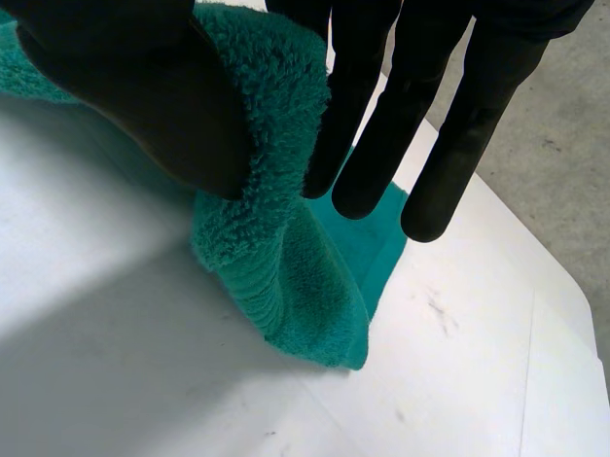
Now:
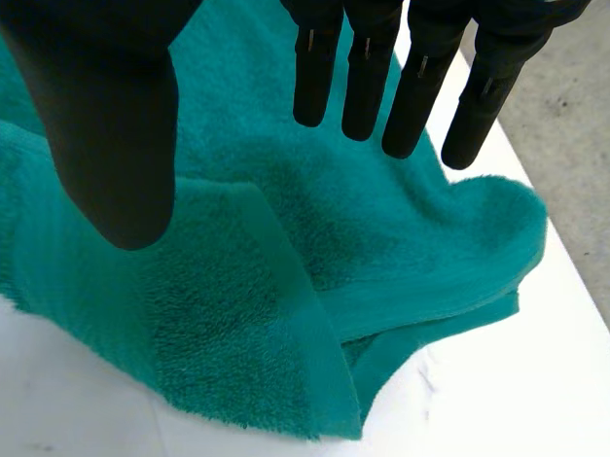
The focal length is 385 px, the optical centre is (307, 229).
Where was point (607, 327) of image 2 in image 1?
[522, 222]
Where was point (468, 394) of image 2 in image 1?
[461, 306]
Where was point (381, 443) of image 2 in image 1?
[429, 358]
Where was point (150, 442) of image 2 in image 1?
[317, 409]
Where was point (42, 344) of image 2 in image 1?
[234, 377]
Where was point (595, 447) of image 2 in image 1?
[541, 308]
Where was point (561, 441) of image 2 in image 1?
[522, 313]
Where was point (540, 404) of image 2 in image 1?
[503, 295]
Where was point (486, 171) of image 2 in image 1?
hidden
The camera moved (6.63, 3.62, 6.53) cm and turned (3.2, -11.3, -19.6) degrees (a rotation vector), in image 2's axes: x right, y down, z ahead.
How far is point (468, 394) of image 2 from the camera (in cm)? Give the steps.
Same point in image 1: (461, 306)
Lens distortion: small
Corrected for the turn = (461, 306) rotated by (-3.2, 11.3, 19.6) degrees = (515, 404)
Shift in x = 515 − 468 = 47 px
Pixels from centre = 515 − 307 = 208 px
Depth = (focal length × move right − pixels from centre × move ahead) ÷ shift = (385 × 6.63 − 208 × 6.53) ÷ 47 = (2552.55 − 1358.24) ÷ 47 = 1194.31 ÷ 47 = 25.4 cm
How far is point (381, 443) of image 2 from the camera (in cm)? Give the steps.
Same point in image 1: (429, 358)
Lens distortion: small
Corrected for the turn = (429, 358) rotated by (-3.2, 11.3, 19.6) degrees = (460, 444)
Shift in x = 460 − 381 = 79 px
Pixels from centre = 460 − 307 = 153 px
Depth = (focal length × move right − pixels from centre × move ahead) ÷ shift = (385 × 6.63 − 153 × 6.53) ÷ 79 = (2552.55 − 999.09) ÷ 79 = 1553.46 ÷ 79 = 19.7 cm
